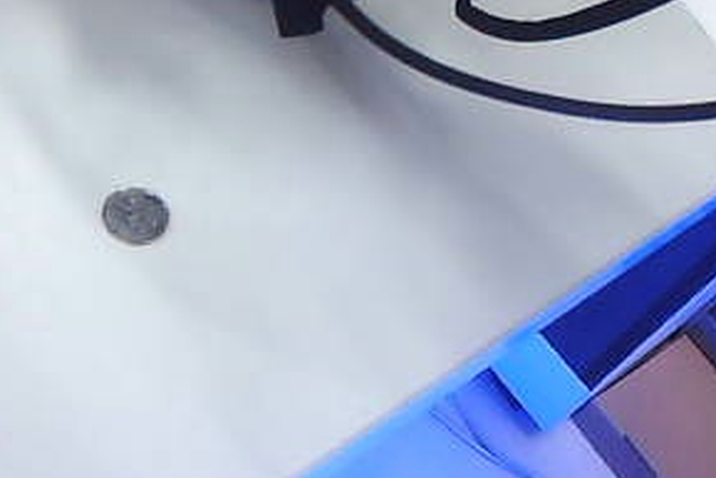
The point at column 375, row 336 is 0.0 inches above the tabletop.
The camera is 10.5 inches above the tabletop.
